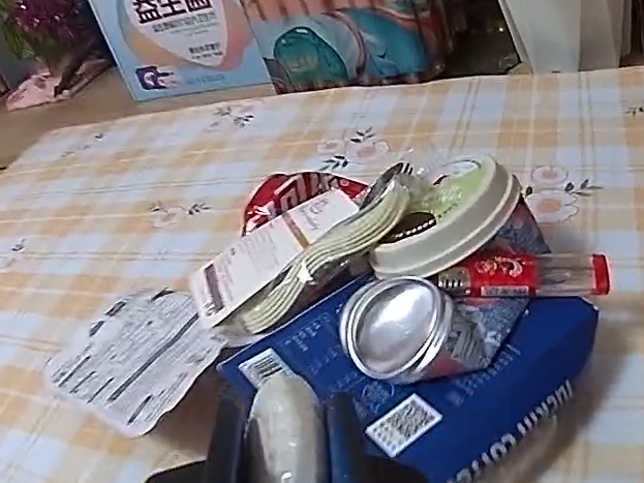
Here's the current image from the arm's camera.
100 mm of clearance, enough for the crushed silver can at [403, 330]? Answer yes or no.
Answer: Yes
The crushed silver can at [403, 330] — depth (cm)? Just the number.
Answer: 28.0
